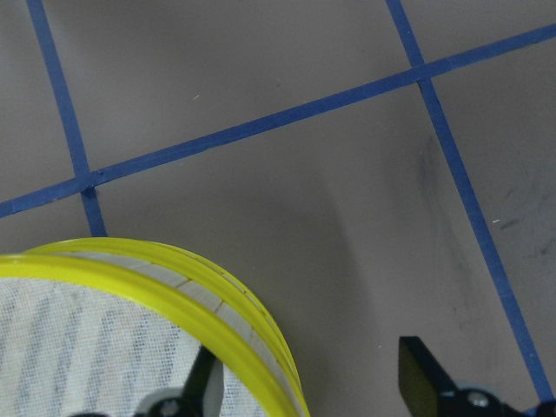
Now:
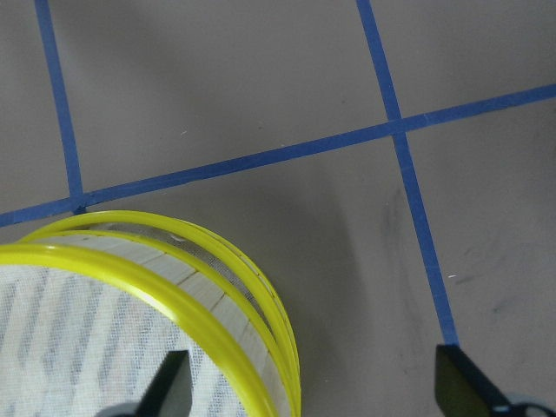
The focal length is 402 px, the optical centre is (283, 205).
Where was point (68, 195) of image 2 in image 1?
[73, 175]
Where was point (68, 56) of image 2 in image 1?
[59, 26]
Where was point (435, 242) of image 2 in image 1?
[475, 188]
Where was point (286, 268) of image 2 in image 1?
[322, 230]
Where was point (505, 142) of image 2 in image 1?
[531, 79]
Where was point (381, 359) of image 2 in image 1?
[434, 316]
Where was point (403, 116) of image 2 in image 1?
[426, 62]
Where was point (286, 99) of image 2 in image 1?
[302, 53]
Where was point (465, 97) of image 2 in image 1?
[486, 38]
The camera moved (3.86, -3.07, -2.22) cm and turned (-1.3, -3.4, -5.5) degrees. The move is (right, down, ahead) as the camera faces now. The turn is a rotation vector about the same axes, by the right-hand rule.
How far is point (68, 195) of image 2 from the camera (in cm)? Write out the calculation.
Same point in image 1: (73, 175)
Lens distortion: small
Without the rotation = (73, 175) rotated by (1.3, 3.4, 5.5) degrees = (106, 148)
Disparity in y = 148 - 195 = -47 px
Pixels from centre = 148 - 205 = -57 px
Depth = (focal length × move down - pixels from centre × move ahead) / disparity = (402 × (-3.07) - (-57) × (-2.22)) / (-47) = (-1234.14 - 126.54) / (-47) = -1360.68 / (-47) = 29.0 cm
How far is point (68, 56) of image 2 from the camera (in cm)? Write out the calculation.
Same point in image 1: (59, 26)
Lens distortion: small
Without the rotation = (59, 26) rotated by (1.3, 3.4, 5.5) degrees = (105, 1)
Disparity in y = 1 - 56 = -55 px
Pixels from centre = 1 - 205 = -204 px
Depth = (focal length × move down - pixels from centre × move ahead) / disparity = (402 × (-3.07) - (-204) × (-2.22)) / (-55) = (-1234.14 - 452.88) / (-55) = -1687.02 / (-55) = 30.7 cm
